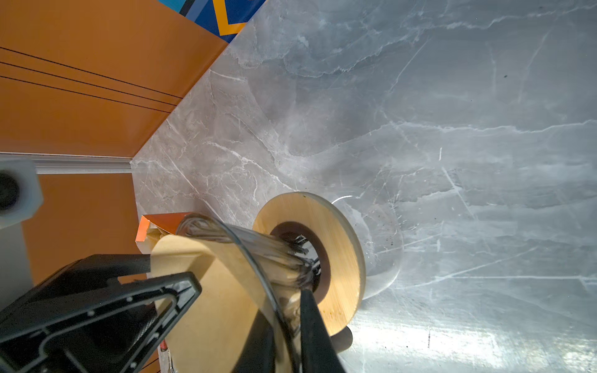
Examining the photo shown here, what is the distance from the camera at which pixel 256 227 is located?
18.3 cm

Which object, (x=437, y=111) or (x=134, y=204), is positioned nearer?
(x=437, y=111)

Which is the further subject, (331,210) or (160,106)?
(160,106)

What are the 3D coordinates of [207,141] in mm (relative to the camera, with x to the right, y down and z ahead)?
(-176, -77, 439)

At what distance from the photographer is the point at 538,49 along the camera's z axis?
0.16m

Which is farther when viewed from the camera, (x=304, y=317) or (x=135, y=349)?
(x=135, y=349)

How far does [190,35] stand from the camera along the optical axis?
0.38 m

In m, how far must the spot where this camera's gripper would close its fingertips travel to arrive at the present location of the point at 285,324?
0.02

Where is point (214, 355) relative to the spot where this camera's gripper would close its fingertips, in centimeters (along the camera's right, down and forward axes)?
(-4.3, 4.3, 2.5)

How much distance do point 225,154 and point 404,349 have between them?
37.6 centimetres

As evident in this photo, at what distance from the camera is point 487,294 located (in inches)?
7.30

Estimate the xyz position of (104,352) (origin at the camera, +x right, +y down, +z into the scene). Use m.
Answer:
(-0.105, 0.090, 0.117)

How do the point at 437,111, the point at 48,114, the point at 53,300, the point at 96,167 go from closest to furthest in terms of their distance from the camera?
1. the point at 53,300
2. the point at 437,111
3. the point at 48,114
4. the point at 96,167

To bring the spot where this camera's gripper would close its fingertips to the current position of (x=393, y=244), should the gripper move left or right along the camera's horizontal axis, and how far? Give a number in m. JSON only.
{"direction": "right", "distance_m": 0.113}

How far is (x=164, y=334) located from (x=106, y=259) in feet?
0.22

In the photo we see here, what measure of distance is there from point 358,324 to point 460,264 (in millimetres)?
133

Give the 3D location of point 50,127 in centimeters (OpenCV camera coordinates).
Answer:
(-58.1, -12.1, 50.3)

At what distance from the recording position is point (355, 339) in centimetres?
26.0

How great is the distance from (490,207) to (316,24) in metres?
0.28

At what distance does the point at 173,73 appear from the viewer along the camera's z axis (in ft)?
1.48

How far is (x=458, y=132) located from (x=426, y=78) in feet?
0.19

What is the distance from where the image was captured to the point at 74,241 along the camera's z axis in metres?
0.61

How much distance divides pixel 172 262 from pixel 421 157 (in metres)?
0.23

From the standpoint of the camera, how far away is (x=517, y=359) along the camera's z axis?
0.577ft

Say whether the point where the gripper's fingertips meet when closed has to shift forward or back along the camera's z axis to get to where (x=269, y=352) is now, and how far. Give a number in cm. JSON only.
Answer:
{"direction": "back", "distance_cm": 3.3}

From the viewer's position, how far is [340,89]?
0.854 ft

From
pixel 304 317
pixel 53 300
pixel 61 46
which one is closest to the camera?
pixel 304 317
